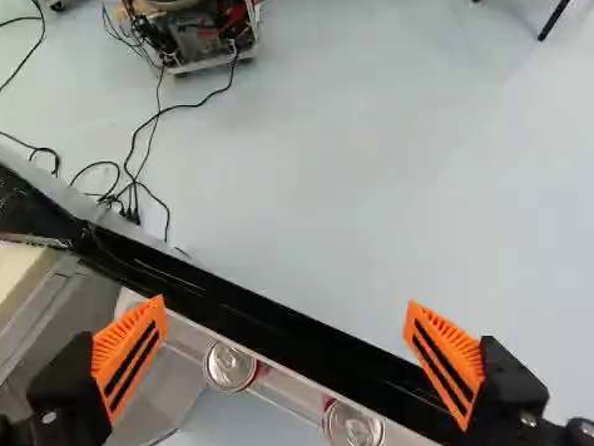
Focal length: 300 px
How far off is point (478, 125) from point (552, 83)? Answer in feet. 1.2 ft
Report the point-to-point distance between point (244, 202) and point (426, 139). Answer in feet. 2.5 ft
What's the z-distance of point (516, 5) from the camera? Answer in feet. 4.6 ft
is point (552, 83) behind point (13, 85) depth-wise nope
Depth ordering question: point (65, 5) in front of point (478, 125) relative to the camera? nope
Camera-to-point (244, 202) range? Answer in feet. 3.9 ft
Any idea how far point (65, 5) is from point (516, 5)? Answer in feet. 7.9 ft
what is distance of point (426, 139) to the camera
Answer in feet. 3.9 ft
